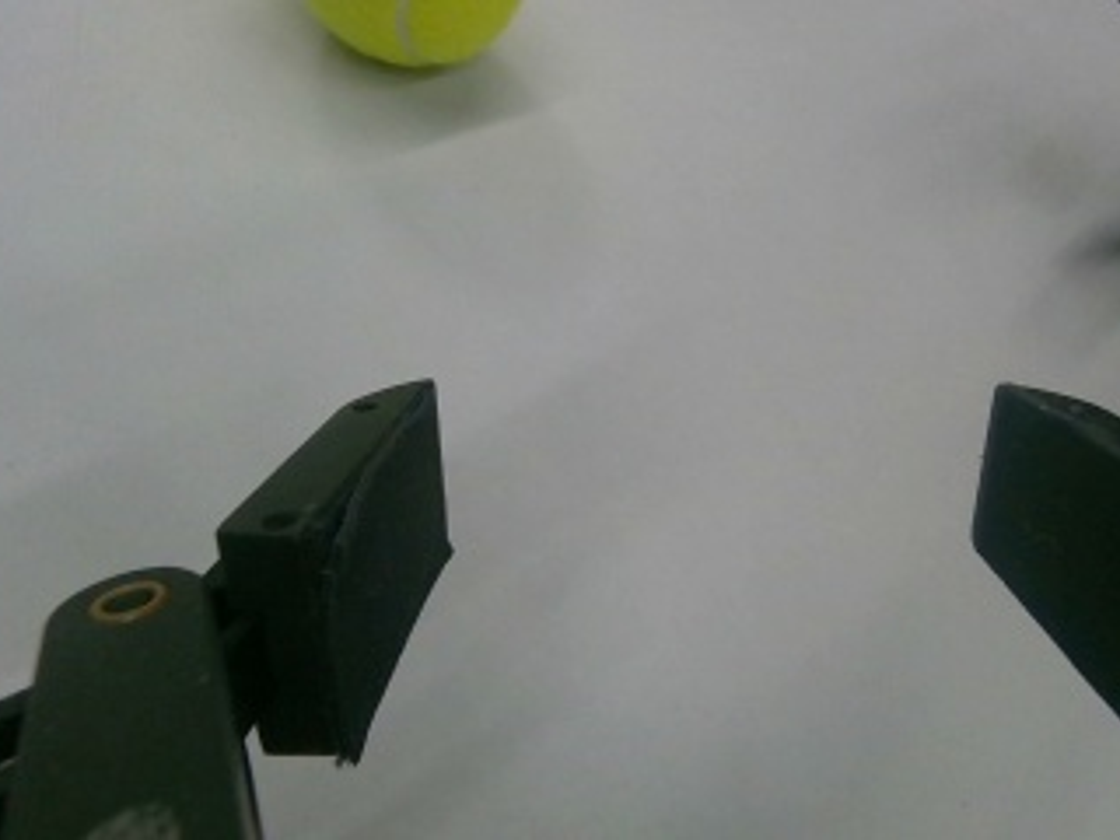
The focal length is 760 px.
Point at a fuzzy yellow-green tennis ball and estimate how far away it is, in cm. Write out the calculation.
Pixel: (414, 36)
Edges: (334, 33), (498, 33)
Size in the image = 498 − 334 = 164 px
True size ≈ 4.3 cm
Depth = focal length × true size ÷ size in the image = 760 × 4.3 ÷ 164 = 19.9 cm
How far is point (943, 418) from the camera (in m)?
0.23
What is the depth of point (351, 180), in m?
0.20
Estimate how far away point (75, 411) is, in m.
0.15
